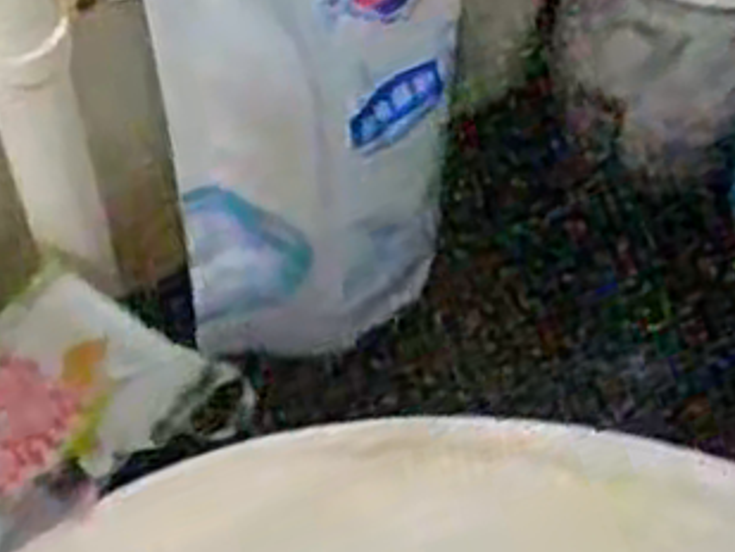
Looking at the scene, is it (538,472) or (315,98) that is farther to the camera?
(538,472)

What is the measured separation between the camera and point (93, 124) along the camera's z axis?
51.2 cm

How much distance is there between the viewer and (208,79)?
1.459 ft

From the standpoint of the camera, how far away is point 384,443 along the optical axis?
1.662 ft

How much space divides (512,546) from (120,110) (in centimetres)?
17.2

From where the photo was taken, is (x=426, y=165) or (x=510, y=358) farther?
(x=510, y=358)

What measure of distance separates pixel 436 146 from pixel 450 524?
109mm

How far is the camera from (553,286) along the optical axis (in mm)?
535

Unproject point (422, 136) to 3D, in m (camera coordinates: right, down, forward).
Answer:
(0.015, -0.039, 0.476)

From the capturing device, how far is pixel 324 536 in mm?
500

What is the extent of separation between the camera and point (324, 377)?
53.1cm

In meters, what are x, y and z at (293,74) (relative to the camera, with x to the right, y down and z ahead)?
(-0.019, -0.053, 0.448)

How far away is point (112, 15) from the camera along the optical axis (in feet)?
1.601

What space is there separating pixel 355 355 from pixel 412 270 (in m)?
0.034

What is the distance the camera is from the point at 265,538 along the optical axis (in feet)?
1.639

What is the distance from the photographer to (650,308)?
534 millimetres

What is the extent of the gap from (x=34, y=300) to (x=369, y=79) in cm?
13.8

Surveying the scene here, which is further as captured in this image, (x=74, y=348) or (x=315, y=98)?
(x=74, y=348)

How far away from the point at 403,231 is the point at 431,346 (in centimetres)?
4.6

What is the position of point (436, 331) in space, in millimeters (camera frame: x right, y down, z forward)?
(21, 17, 536)

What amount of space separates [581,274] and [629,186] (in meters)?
0.031
